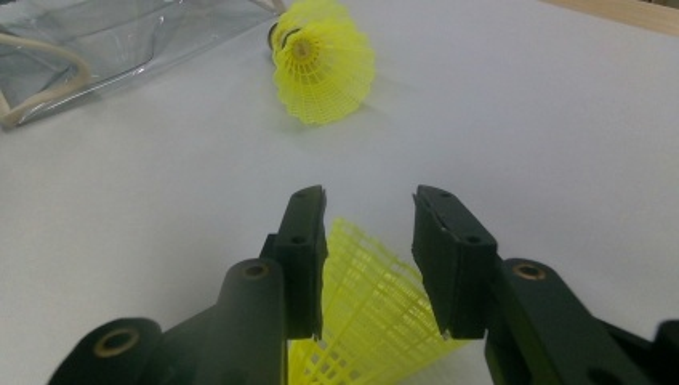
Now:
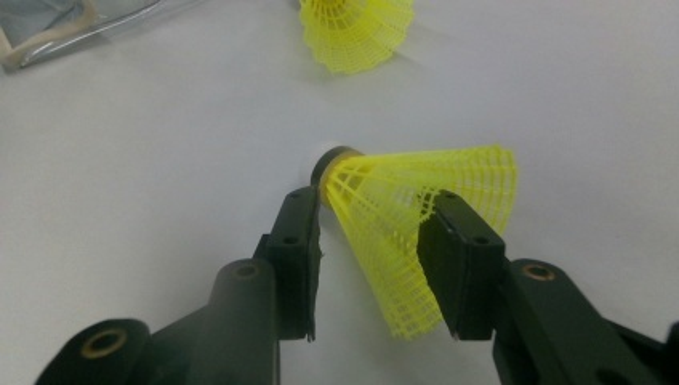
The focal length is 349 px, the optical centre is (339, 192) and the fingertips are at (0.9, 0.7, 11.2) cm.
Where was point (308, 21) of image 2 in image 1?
[282, 79]
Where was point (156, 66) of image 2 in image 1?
[145, 121]
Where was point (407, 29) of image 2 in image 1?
[373, 81]
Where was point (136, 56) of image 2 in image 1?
[127, 112]
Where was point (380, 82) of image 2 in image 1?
[349, 131]
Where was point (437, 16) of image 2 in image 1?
[399, 68]
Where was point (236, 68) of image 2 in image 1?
[218, 121]
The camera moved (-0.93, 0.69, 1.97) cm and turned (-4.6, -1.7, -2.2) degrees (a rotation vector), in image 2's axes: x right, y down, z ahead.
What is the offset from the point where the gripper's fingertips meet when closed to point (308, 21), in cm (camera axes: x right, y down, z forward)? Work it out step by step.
Match in image 1: (282, 79)
Lens distortion: small
Corrected for the turn = (282, 79) rotated by (4.6, 1.7, 2.2) degrees = (296, 46)
Parallax in y = 46 − 21 = 25 px
Pixels from centre = 46 − 192 = -146 px
Depth = (focal length × move down − pixels from centre × move ahead) ÷ parallax = (349 × 0.69 − (-146) × 1.97) ÷ 25 = (240.81 − (-287.62)) ÷ 25 = 528.43 ÷ 25 = 21.1 cm
Right of the camera = (x − centre x) × depth ÷ focal length = (308 − 339) × 21.1 ÷ 349 = -1.9 cm
Down from the camera = (y − centre y) × depth ÷ focal length = (21 − 192) × 21.1 ÷ 349 = -10.3 cm
From the fingertips = (right, down, depth) − fingertips = (-1.9, -10.3, 21.1) − (0.9, 0.7, 11.2) = (-2.8, -11.0, 9.9) cm
Between the fingers? no
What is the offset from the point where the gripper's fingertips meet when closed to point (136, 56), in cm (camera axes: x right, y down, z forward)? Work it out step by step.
Match in image 1: (127, 112)
Lens distortion: small
Corrected for the turn = (127, 112) rotated by (4.6, 1.7, 2.2) degrees = (140, 76)
Parallax in y = 76 − 56 = 20 px
Pixels from centre = 76 − 192 = -116 px
Depth = (focal length × move down − pixels from centre × move ahead) ÷ parallax = (349 × 0.69 − (-116) × 1.97) ÷ 20 = (240.81 − (-228.52)) ÷ 20 = 469.33 ÷ 20 = 23.5 cm
Right of the camera = (x − centre x) × depth ÷ focal length = (136 − 339) × 23.5 ÷ 349 = -13.7 cm
Down from the camera = (y − centre y) × depth ÷ focal length = (56 − 192) × 23.5 ÷ 349 = -9.2 cm
From the fingertips = (right, down, depth) − fingertips = (-13.7, -9.2, 23.5) − (0.9, 0.7, 11.2) = (-14.6, -9.9, 12.3) cm
Between the fingers? no
